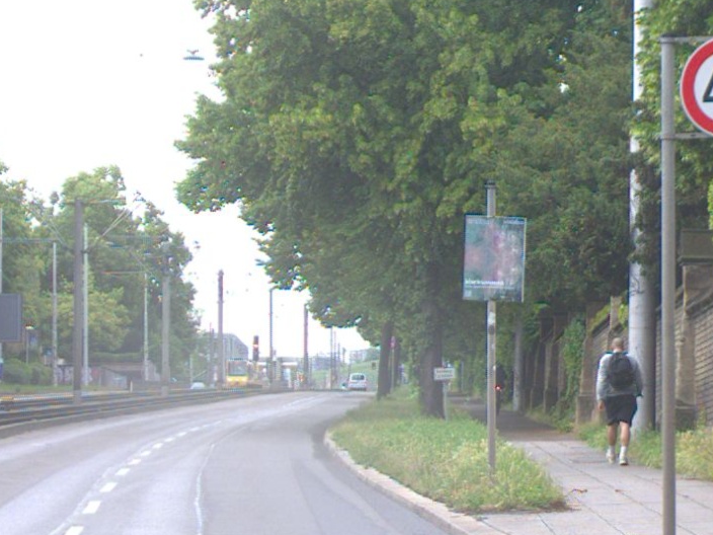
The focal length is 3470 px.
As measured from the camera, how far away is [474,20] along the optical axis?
78.2 metres

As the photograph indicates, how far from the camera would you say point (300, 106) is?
79.9 metres

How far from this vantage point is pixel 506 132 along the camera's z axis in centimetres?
7588

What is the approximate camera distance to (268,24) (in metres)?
79.5

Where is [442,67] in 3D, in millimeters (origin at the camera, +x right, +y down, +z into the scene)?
(1962, -4516, 79205)

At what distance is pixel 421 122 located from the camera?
257 feet

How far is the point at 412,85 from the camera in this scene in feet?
262

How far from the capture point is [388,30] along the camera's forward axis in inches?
3066

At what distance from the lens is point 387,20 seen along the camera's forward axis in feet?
257

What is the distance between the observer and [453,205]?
7720 cm
